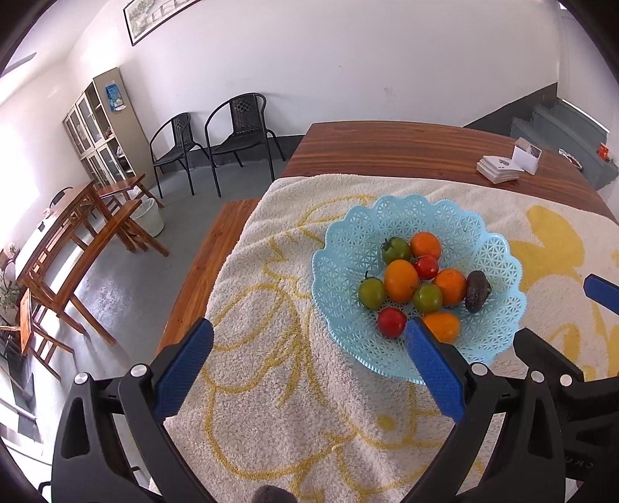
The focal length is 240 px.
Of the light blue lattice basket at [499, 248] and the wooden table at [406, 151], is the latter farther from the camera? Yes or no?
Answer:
Yes
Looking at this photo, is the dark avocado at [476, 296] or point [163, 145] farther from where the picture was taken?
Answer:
point [163, 145]
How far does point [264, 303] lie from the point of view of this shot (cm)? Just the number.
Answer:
26.4
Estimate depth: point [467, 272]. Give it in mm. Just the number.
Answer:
225
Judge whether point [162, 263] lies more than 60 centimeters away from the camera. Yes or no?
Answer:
Yes
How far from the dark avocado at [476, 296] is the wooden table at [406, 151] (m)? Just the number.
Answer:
0.395
